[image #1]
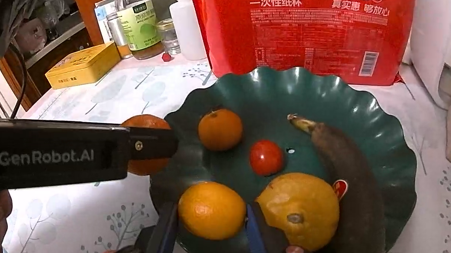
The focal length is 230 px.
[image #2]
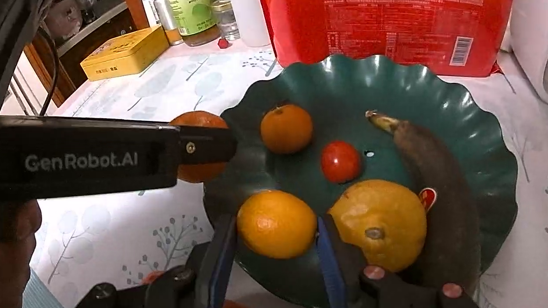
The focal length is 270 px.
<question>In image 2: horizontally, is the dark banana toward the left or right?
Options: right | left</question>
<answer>right</answer>
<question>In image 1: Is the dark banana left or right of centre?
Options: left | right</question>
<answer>right</answer>
